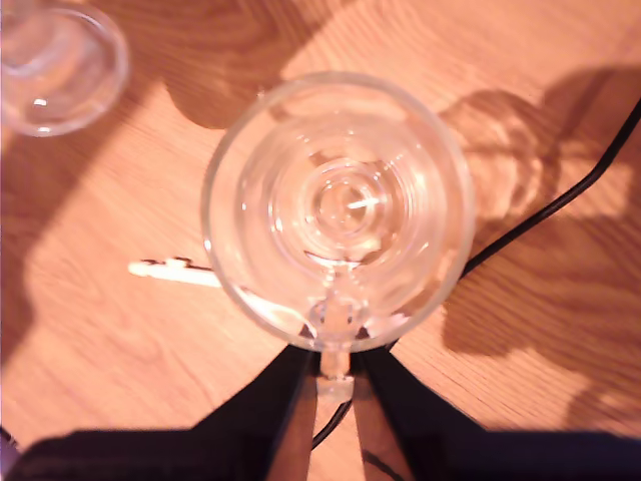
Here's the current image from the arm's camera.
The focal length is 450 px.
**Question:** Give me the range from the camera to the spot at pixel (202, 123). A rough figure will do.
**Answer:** 24 cm.

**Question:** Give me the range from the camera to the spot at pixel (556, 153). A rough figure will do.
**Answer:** 20 cm.

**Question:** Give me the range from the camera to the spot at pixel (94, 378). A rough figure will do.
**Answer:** 27 cm.

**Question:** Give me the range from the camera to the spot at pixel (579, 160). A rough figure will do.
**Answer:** 20 cm.

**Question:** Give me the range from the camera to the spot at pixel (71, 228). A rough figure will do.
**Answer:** 26 cm.

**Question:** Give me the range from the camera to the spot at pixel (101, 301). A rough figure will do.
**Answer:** 26 cm.

